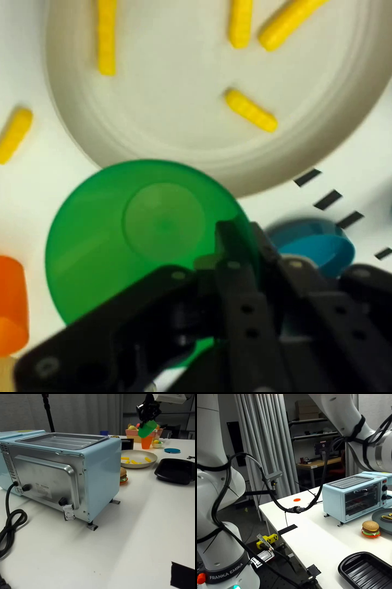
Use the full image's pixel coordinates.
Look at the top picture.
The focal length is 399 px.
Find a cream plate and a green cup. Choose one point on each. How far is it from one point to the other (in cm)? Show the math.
Cream plate: at (168, 109), depth ≈ 32.4 cm
Green cup: at (107, 235), depth ≈ 17.7 cm
Offset in the image plane ≈ 9.3 cm
Depth offset = 32.4 - 17.7 = 14.7 cm
Distance = √(offset in the image plane² + depth offset²) = √(9.3² + 14.7²) = 17.4 cm
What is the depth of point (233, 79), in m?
0.314
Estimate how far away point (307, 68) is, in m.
0.316
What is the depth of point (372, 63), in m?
0.303
